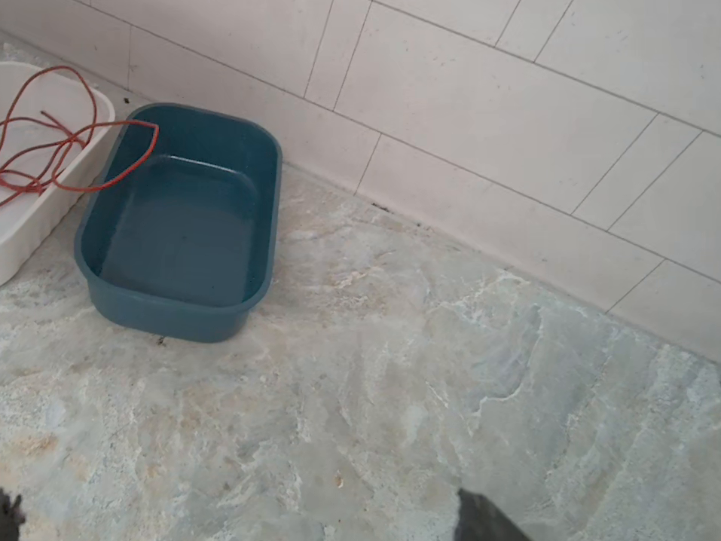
Which object lies further away from the lens, the spot at pixel (545, 211) or the blue tray at pixel (161, 312)?

the spot at pixel (545, 211)

Which object lies further away from the lens, the spot at pixel (413, 524) or the spot at pixel (108, 438)?

the spot at pixel (413, 524)

Which object lies further away from the lens, the spot at pixel (167, 118) or the spot at pixel (641, 325)?

the spot at pixel (641, 325)

